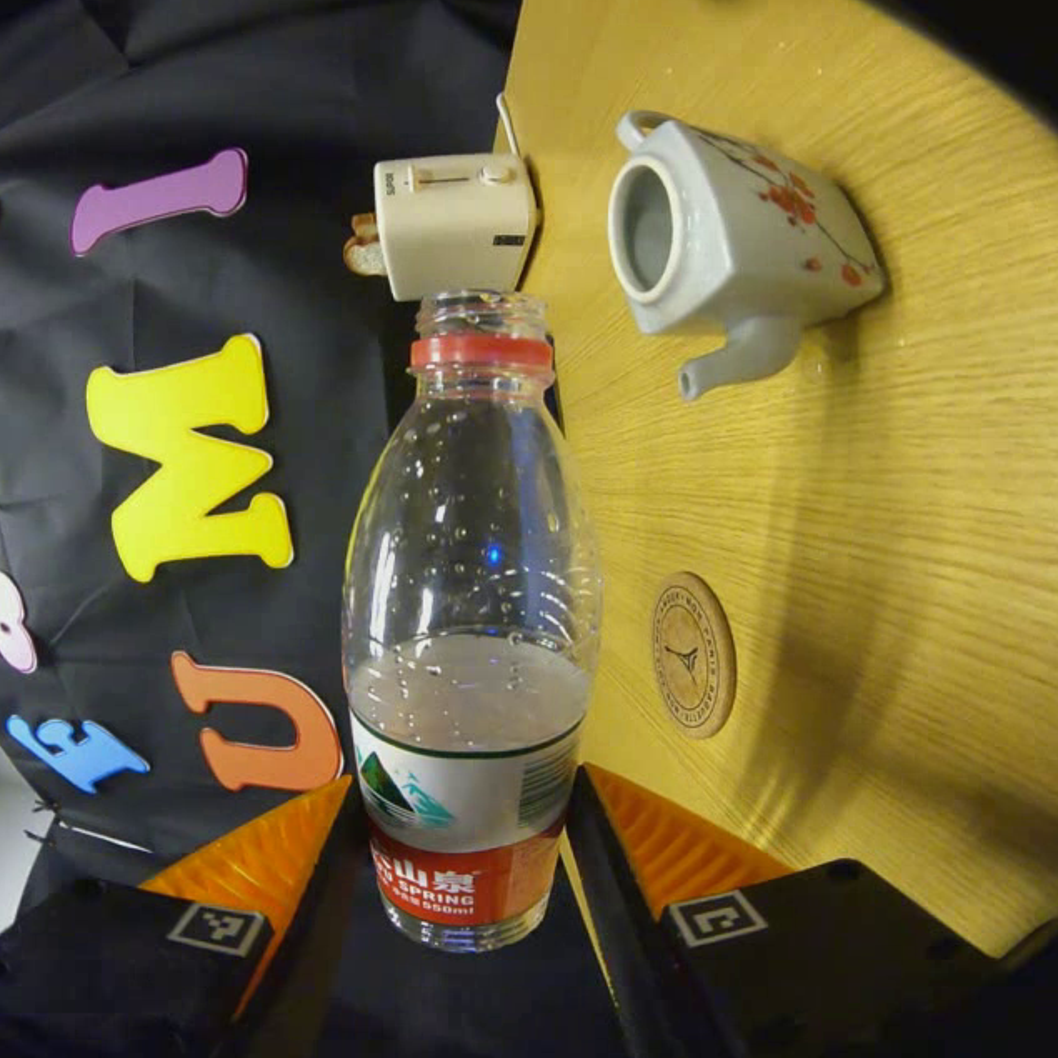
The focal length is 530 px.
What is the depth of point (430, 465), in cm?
10.0
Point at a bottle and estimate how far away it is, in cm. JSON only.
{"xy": [470, 582], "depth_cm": 9.7}
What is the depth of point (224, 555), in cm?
62.6
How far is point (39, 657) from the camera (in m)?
0.69
